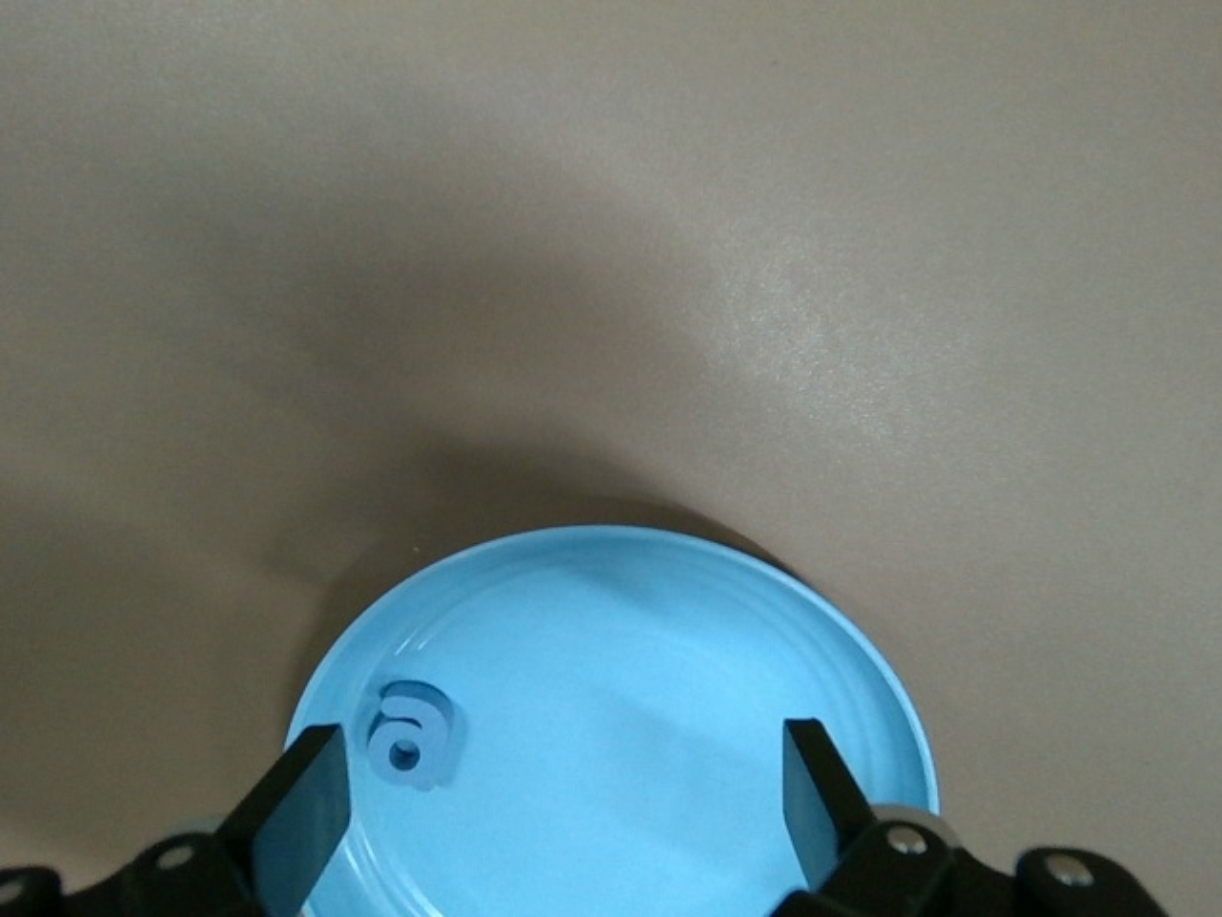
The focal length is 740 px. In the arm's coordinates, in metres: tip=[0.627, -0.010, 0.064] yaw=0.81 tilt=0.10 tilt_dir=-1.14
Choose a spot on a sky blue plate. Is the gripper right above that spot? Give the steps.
Sky blue plate: pixel (650, 650)
Where the gripper would land: (585, 615)
Offset right in the picture ≈ 0.020 m
Offset up in the picture ≈ -0.013 m
Picture right, in the arm's axes = (cos(yaw), sin(yaw)) = (cos(0.81), sin(0.81)) = (0.689, 0.724)
Picture up, in the arm's axes = (-sin(yaw), cos(yaw)) = (-0.724, 0.689)
Move = offset right · picture right + offset up · picture up = 0.020 · (0.689, 0.724) + (-0.013) · (-0.724, 0.689) = (0.023, 0.006) m
Goal = tip + move = (0.627, -0.010) + (0.023, 0.006) = (0.650, -0.004) m
Distance to move = √(0.023² + 0.006²) = 0.024 m
Lined up (within 0.02 m)? 0.024 ≥ 0.02, so no
